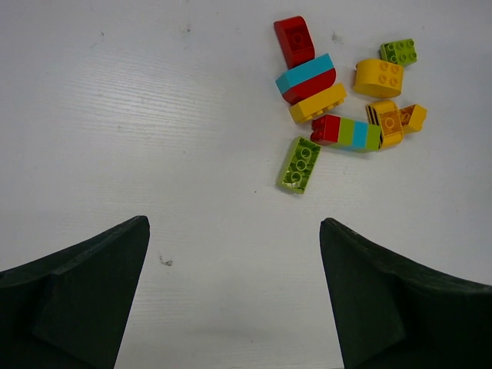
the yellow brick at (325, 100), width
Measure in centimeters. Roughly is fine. 2
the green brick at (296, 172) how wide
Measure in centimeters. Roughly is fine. 4
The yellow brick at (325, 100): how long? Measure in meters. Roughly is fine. 0.07
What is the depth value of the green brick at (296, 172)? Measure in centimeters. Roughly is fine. 36
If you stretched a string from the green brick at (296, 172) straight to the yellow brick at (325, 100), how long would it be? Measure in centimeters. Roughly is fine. 9
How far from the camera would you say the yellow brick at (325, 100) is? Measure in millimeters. 354
